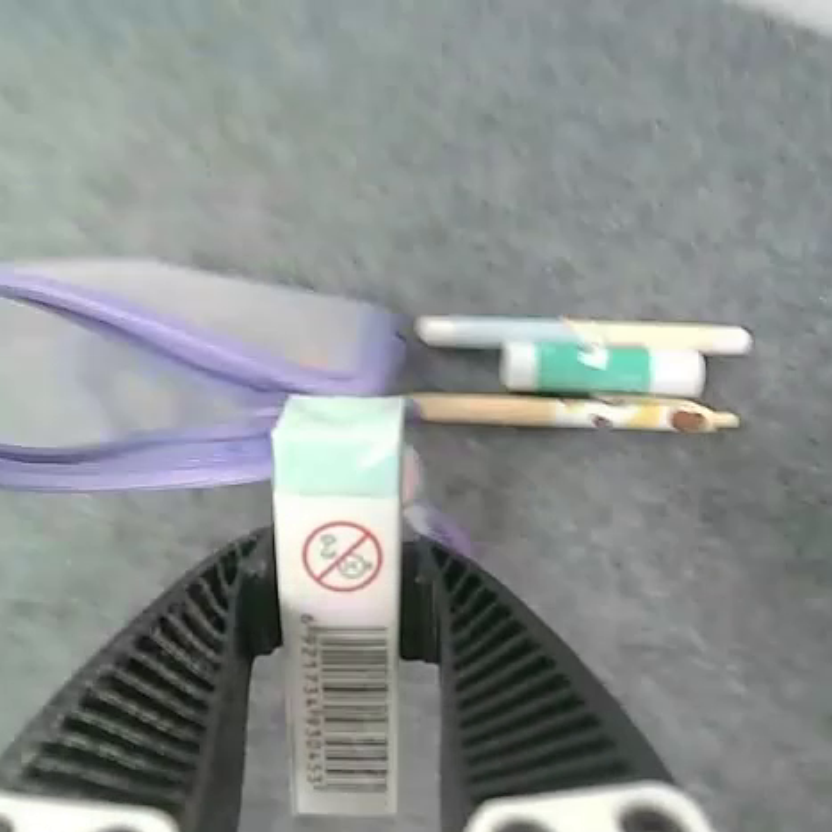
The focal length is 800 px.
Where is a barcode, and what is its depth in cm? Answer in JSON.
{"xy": [351, 654], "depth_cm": 12.5}
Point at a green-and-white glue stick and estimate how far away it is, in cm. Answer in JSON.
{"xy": [537, 366], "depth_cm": 34.0}
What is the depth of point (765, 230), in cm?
37.4
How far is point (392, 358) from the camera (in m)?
0.362
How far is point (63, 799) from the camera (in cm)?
7.6
